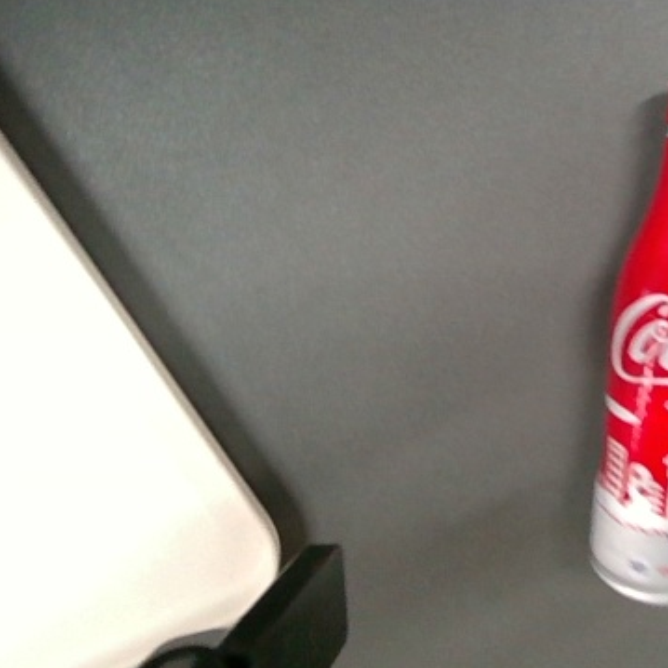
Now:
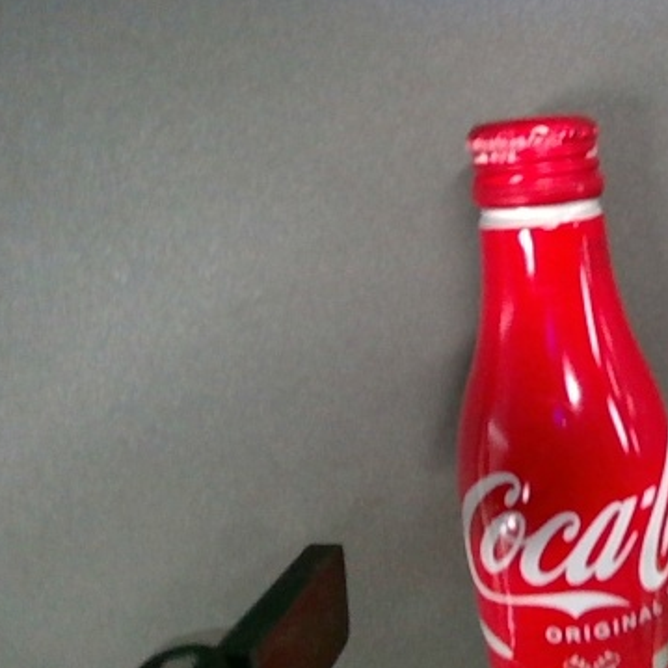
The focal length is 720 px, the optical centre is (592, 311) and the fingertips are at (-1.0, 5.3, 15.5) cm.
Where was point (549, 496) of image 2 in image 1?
out of view
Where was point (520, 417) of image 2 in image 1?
out of view
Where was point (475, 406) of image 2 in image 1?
[643, 250]
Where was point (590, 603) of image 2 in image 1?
out of view
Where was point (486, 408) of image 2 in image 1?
[653, 252]
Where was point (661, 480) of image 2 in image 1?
out of view
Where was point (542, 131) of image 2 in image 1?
out of view
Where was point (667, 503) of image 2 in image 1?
out of view
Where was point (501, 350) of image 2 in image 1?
out of view
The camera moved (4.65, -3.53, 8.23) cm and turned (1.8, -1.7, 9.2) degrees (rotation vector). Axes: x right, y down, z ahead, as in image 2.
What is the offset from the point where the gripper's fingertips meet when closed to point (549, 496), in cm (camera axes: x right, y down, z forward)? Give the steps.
In image 1: out of view, so can't triangulate
Depth: about 14.6 cm
Right of the camera = (x - centre x) * depth / focal length = (549 - 592) * 14.6 / 720 = -0.9 cm
Down from the camera = (y - centre y) * depth / focal length = (496 - 311) * 14.6 / 720 = 3.8 cm
From the fingertips = (right, down, depth) - fingertips = (-0.9, 3.8, 14.6) - (-1.0, 5.3, 15.5) = (0.1, -1.5, -0.9) cm
Between the fingers? maybe
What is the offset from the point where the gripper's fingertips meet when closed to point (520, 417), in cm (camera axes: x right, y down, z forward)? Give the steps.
In image 1: out of view, so can't triangulate
Depth: about 14.8 cm
Right of the camera = (x - centre x) * depth / focal length = (520 - 592) * 14.8 / 720 = -1.5 cm
Down from the camera = (y - centre y) * depth / focal length = (417 - 311) * 14.8 / 720 = 2.2 cm
From the fingertips = (right, down, depth) - fingertips = (-1.5, 2.2, 14.8) - (-1.0, 5.3, 15.5) = (-0.5, -3.1, -0.7) cm
Between the fingers? no
